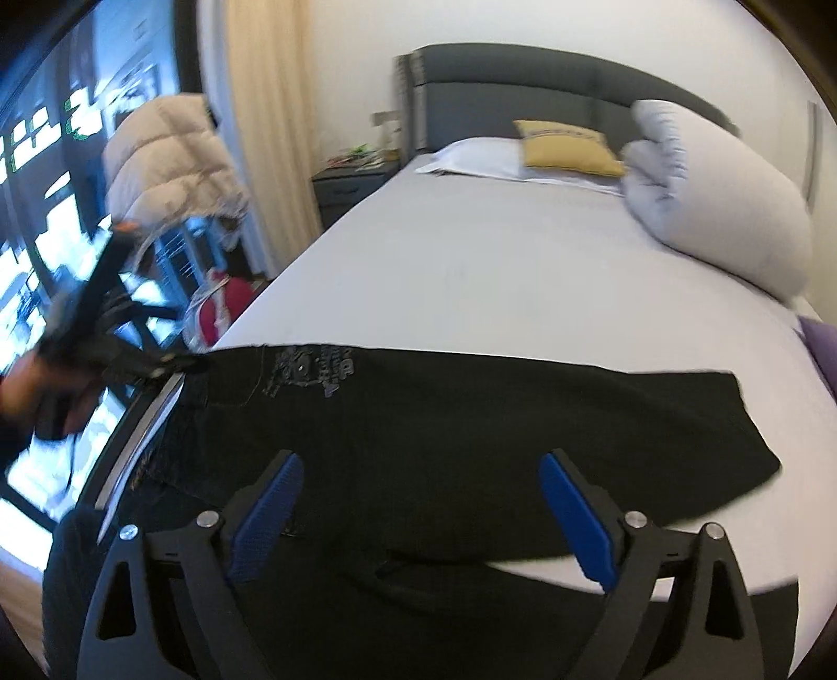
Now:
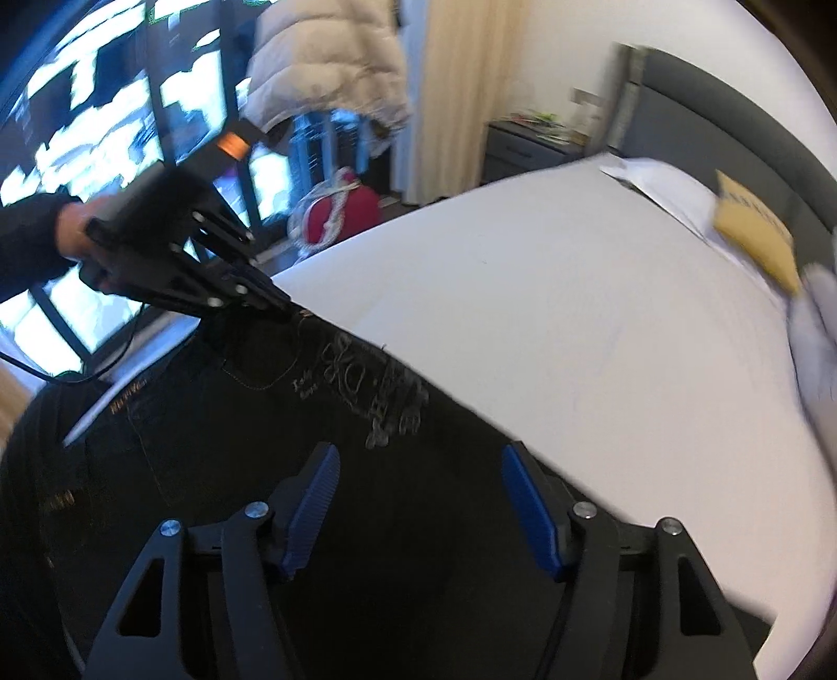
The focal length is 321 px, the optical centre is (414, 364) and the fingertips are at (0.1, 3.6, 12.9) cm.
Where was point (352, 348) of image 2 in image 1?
[298, 349]
